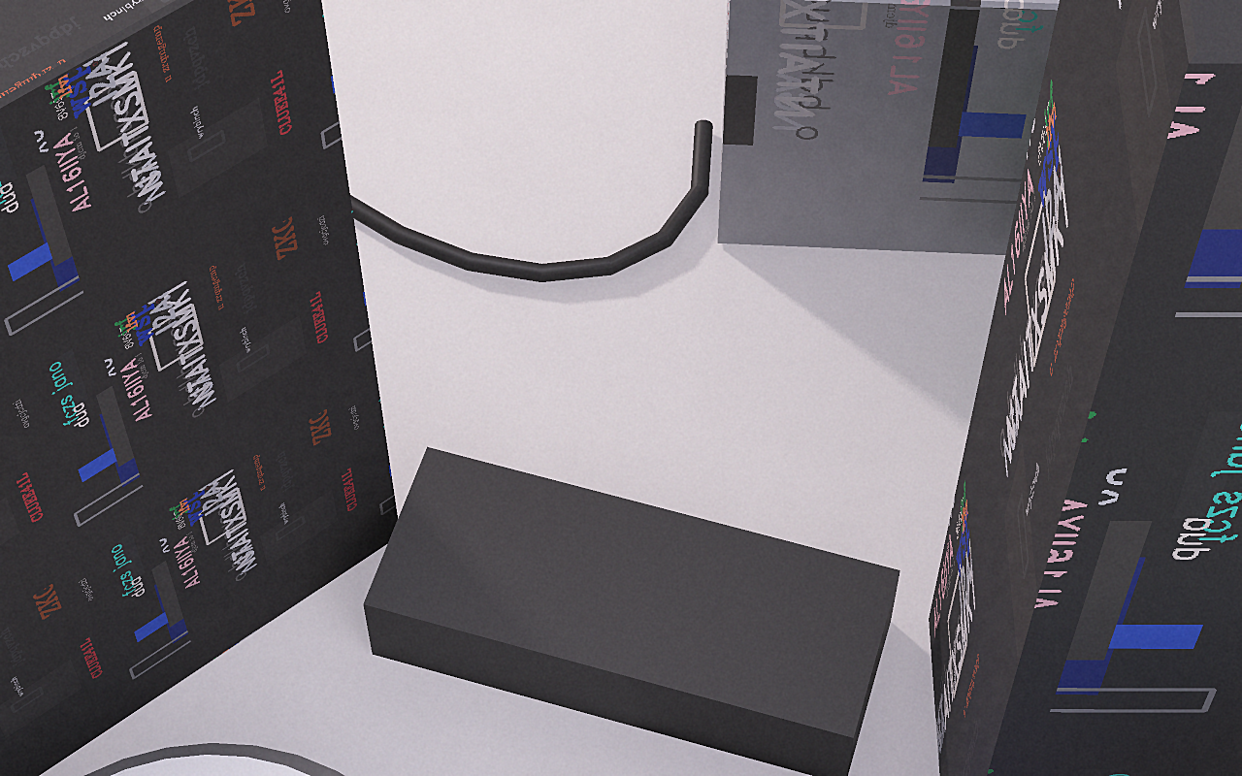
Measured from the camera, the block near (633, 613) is 17.8 in away.
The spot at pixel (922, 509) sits 19.2 in from the camera.
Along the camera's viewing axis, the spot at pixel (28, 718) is 17.3 in out.
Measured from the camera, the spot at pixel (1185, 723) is 15.0 in away.
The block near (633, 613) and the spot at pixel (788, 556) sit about 1.2 in from each other.
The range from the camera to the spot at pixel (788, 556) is 18.1 in.
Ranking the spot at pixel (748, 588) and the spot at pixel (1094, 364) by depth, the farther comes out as the spot at pixel (748, 588).
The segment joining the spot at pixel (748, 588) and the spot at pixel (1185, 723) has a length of 3.9 in.
